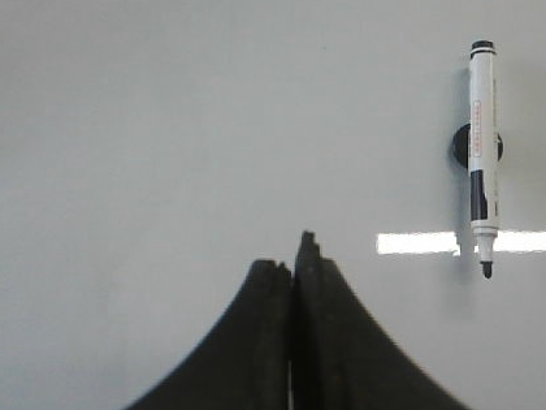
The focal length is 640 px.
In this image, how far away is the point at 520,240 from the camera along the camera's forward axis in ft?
1.201

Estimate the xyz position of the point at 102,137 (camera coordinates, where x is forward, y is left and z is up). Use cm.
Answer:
(40.0, 10.6, 4.2)

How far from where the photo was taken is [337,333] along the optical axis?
9.4 centimetres

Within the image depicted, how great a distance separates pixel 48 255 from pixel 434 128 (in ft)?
0.800

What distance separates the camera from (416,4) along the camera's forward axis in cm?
39.4

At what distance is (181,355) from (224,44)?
0.191 metres

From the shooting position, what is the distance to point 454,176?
37.5cm

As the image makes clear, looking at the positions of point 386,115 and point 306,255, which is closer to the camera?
point 306,255

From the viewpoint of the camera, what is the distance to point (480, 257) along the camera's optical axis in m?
0.346

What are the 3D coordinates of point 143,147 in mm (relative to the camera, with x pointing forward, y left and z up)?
(396, 80, 36)

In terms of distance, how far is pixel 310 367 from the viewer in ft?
0.321

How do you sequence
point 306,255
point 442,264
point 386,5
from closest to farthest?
point 306,255 < point 442,264 < point 386,5

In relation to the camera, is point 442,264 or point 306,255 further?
point 442,264

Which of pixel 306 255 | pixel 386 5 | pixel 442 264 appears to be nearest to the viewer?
pixel 306 255

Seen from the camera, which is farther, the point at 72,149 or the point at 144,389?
the point at 72,149

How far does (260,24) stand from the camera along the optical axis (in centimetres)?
40.2

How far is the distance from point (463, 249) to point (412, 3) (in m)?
0.157

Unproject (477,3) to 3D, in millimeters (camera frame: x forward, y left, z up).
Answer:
(391, -129, 127)

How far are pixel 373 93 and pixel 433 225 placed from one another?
8.9 centimetres

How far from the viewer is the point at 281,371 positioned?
88 millimetres

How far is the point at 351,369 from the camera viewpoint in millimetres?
83

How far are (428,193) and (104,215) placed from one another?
195 millimetres

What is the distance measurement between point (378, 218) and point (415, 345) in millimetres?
74
